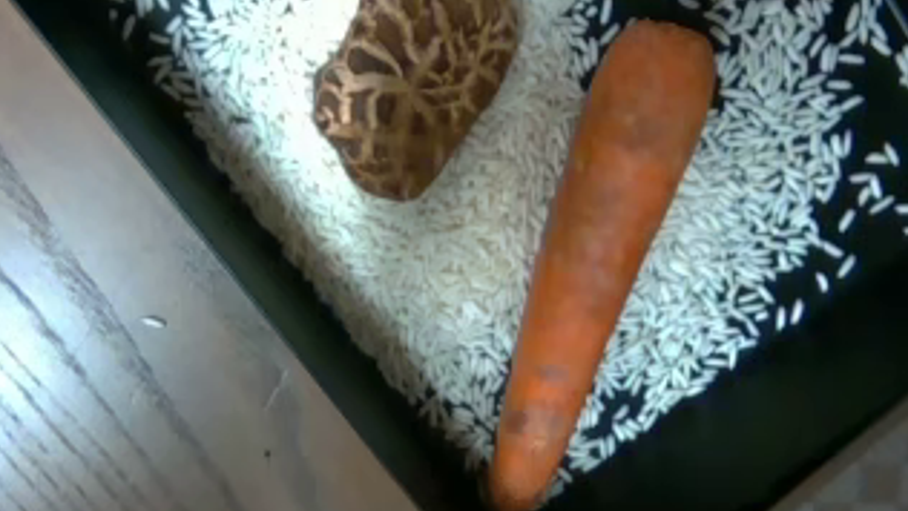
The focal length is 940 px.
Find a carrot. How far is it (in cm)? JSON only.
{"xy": [656, 76], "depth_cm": 22.0}
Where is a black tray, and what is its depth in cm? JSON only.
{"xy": [656, 506], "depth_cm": 26.2}
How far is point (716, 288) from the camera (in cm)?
25.9
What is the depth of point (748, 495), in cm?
25.2
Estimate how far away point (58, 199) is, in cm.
25.2
